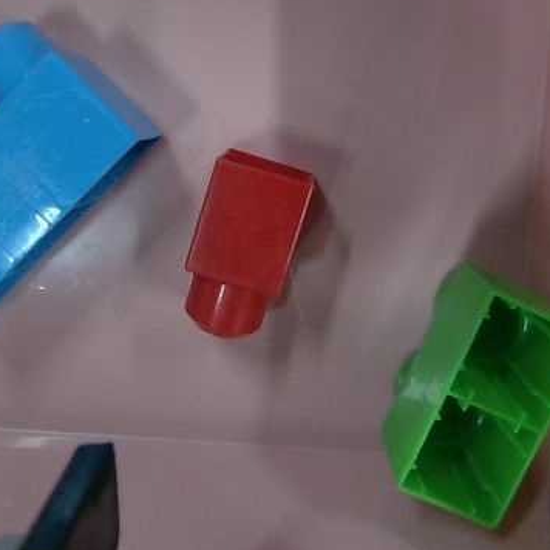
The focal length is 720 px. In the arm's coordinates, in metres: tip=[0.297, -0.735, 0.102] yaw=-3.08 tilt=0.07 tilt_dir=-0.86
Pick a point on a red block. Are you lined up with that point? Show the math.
Red block: at (252, 213)
Spot straight below the gripper: (323, 342)
Offset right in the image ≈ -0.022 m
Offset up in the image ≈ 0.050 m
Image right, in the arm's axes = (cos(yaw), sin(yaw)) = (cos(-3.08), sin(-3.08)) = (-0.998, -0.062)
Image up, in the arm's axes = (-sin(yaw), cos(yaw)) = (0.062, -0.998)
Move = offset right · image right + offset up · image up = -0.022 · (-0.998, -0.062) + 0.050 · (0.062, -0.998) = (0.025, -0.049) m
Target = tip + move = (0.297, -0.735) + (0.025, -0.049) = (0.322, -0.784) m
Distance to move = √(0.025² + (-0.049)²) = 0.055 m
Lined up (within 0.02 m)? 0.055 ≥ 0.02, so no
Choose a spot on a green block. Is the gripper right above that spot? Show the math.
Green block: at (482, 390)
Spot straight below the gripper: (323, 342)
Offset right in the image ≈ 0.045 m
Offset up in the image ≈ -0.001 m
Image right, in the arm's axes = (cos(yaw), sin(yaw)) = (cos(-3.08), sin(-3.08)) = (-0.998, -0.062)
Image up, in the arm's axes = (-sin(yaw), cos(yaw)) = (0.062, -0.998)
Move = offset right · image right + offset up · image up = 0.045 · (-0.998, -0.062) + (-0.001) · (0.062, -0.998) = (-0.045, -0.002) m
Target = tip + move = (0.297, -0.735) + (-0.045, -0.002) = (0.252, -0.737) m
Distance to move = √((-0.045)² + (-0.002)²) = 0.045 m
Lined up (within 0.02 m)? 0.045 ≥ 0.02, so no
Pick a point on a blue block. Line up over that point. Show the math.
Blue block: at (16, 173)
Spot straight below the gripper: (323, 342)
Offset right in the image ≈ -0.094 m
Offset up in the image ≈ 0.064 m
Image right, in the arm's axes = (cos(yaw), sin(yaw)) = (cos(-3.08), sin(-3.08)) = (-0.998, -0.062)
Image up, in the arm's axes = (-sin(yaw), cos(yaw)) = (0.062, -0.998)
Move = offset right · image right + offset up · image up = -0.094 · (-0.998, -0.062) + 0.064 · (0.062, -0.998) = (0.098, -0.058) m
Target = tip + move = (0.297, -0.735) + (0.098, -0.058) = (0.395, -0.793) m
Distance to move = √(0.098² + (-0.058)²) = 0.114 m
Already lined up (within 0.02 m)? 0.114 ≥ 0.02, so no
